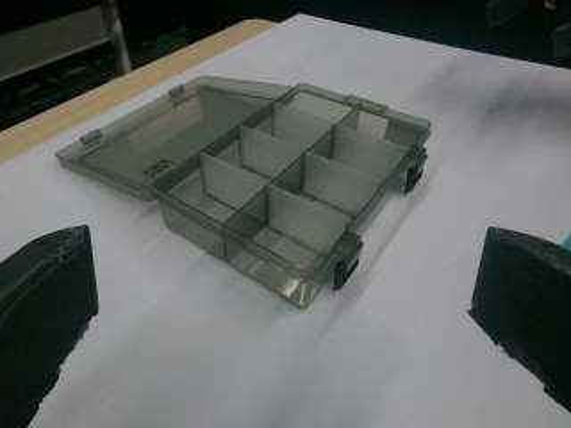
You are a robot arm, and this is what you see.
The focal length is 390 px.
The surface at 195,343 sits 23 cm from the camera.
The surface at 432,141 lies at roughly 39 cm from the camera.
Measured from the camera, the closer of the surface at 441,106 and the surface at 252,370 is the surface at 252,370.
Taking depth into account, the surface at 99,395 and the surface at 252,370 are 9 cm apart.
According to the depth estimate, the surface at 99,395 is 20 cm from the camera.
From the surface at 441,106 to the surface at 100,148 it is 36 cm.
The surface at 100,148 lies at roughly 36 cm from the camera.
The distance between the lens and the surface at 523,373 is 23 cm.
